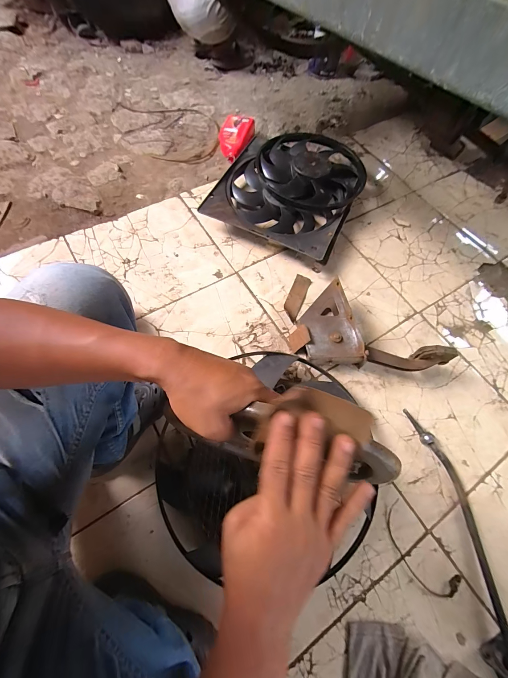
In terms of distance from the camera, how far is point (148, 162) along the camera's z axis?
3.348 ft

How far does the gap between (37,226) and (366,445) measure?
1052mm

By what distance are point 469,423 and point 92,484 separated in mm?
894

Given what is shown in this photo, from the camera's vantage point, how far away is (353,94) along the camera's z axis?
3.886 feet

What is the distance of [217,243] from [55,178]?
0.561 m

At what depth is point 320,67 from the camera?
1207 mm

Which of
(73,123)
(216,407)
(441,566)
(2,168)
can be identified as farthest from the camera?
(73,123)

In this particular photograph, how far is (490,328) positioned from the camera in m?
0.805

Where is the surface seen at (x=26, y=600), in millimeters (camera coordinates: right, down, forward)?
(-230, 264, 281)

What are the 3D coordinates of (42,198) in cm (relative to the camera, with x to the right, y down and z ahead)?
(-66.3, -44.0, 87.2)

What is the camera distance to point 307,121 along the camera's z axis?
43.90 inches

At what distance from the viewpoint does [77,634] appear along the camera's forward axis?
0.929ft

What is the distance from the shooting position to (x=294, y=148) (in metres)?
0.958

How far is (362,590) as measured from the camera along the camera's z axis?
557 millimetres

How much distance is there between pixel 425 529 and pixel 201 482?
496 millimetres

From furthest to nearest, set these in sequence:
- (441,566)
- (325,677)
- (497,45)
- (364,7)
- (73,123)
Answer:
(73,123)
(441,566)
(325,677)
(364,7)
(497,45)

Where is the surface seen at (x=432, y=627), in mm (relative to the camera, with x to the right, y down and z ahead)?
(341, 553, 534)

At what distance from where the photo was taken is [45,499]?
319mm

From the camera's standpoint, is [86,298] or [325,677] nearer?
[86,298]

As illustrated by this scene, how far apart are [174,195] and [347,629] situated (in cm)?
121.7

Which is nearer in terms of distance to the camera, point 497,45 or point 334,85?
point 497,45

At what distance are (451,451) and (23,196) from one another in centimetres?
139.9

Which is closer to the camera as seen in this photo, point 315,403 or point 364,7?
point 315,403
